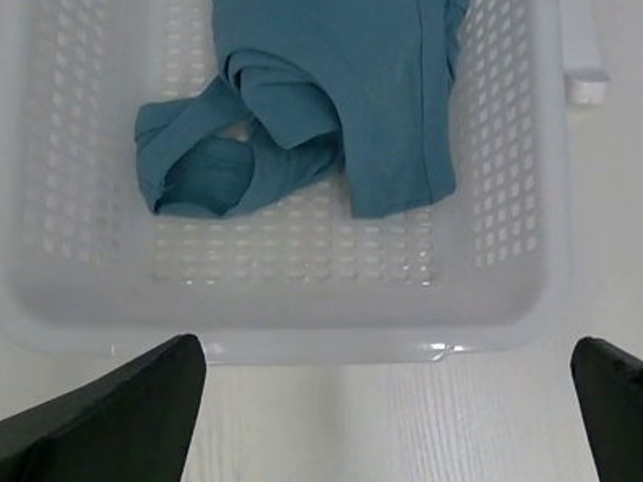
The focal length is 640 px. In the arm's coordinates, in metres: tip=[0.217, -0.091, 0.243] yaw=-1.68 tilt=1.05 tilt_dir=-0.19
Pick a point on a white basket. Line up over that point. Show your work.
White basket: at (101, 8)
Where the gripper would land: (356, 366)
Gap right in the image ≈ -0.144 m
Gap up in the image ≈ 0.197 m
Image right, in the arm's axes = (cos(yaw), sin(yaw)) = (cos(-1.68), sin(-1.68)) = (-0.109, -0.994)
Image up, in the arm's axes = (-sin(yaw), cos(yaw)) = (0.994, -0.109)
Move = gap right × image right + gap up × image up = -0.144 × (-0.109, -0.994) + 0.197 × (0.994, -0.109) = (0.212, 0.122) m
New position = tip + move = (0.217, -0.091) + (0.212, 0.122) = (0.429, 0.031) m
Distance to move = √(0.212² + 0.122²) = 0.245 m
Lined up before moving (within 0.02 m)? 0.245 ≥ 0.02, so no
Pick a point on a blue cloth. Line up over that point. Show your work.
Blue cloth: at (332, 30)
Where the gripper would land: (356, 366)
Gap right in the image ≈ -0.016 m
Gap up in the image ≈ 0.173 m
Image right, in the arm's axes = (cos(yaw), sin(yaw)) = (cos(-1.68), sin(-1.68)) = (-0.109, -0.994)
Image up, in the arm's axes = (-sin(yaw), cos(yaw)) = (0.994, -0.109)
Move = gap right × image right + gap up × image up = -0.016 × (-0.109, -0.994) + 0.173 × (0.994, -0.109) = (0.174, -0.003) m
New position = tip + move = (0.217, -0.091) + (0.174, -0.003) = (0.391, -0.094) m
Distance to move = √(0.174² + (-0.003)²) = 0.174 m
Lined up before moving (within 0.02 m)? 0.174 ≥ 0.02, so no
